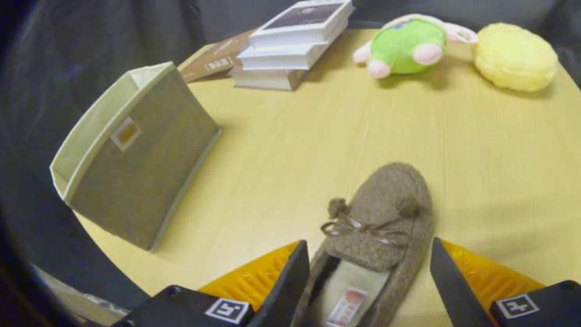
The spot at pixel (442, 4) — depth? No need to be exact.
499 millimetres.
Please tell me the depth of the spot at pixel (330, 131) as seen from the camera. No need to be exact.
386 millimetres.
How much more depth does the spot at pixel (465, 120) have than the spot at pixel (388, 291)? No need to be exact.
123 millimetres.
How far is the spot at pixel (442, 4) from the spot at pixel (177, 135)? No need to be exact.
767 millimetres.
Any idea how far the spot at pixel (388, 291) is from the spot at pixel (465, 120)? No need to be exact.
299 millimetres.
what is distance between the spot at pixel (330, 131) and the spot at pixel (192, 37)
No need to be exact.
1006 millimetres.
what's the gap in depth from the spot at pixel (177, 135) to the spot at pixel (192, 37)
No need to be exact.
610 millimetres.
